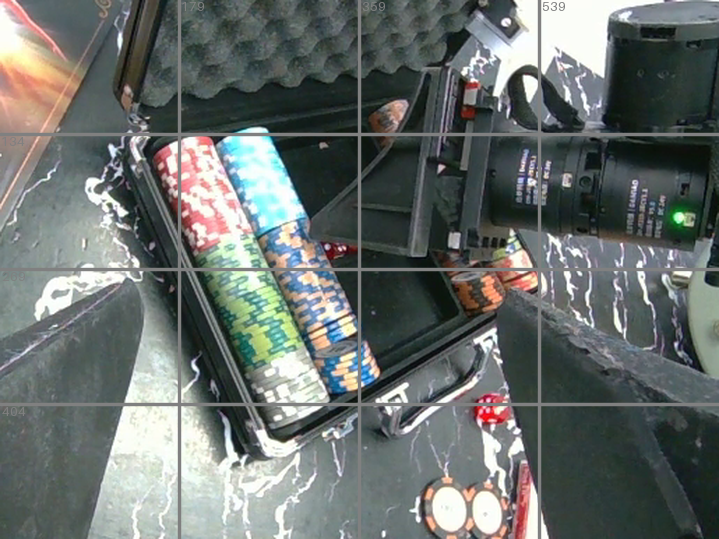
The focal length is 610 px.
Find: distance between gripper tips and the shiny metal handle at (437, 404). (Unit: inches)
Roughly 12.4 in
